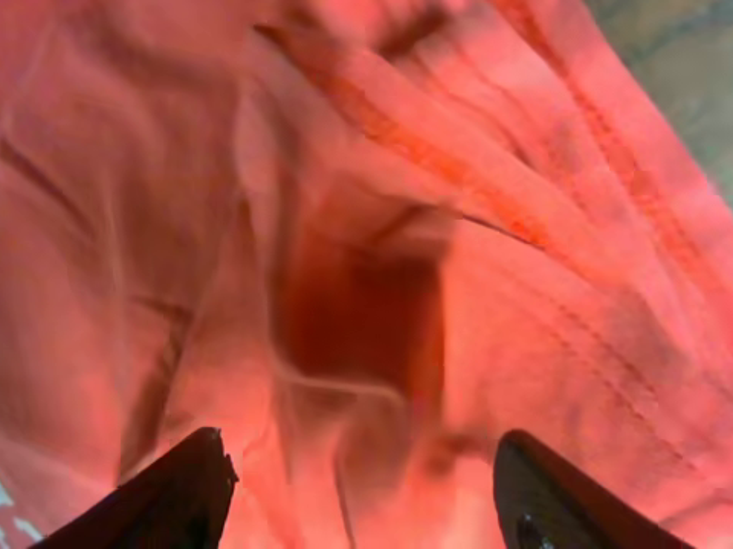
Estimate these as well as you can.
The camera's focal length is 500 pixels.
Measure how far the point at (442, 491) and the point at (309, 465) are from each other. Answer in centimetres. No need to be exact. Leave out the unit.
4
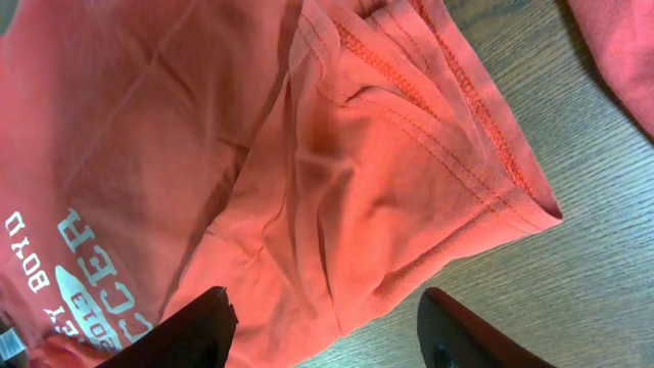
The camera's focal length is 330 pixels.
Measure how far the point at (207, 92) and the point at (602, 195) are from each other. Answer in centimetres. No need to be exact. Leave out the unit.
23
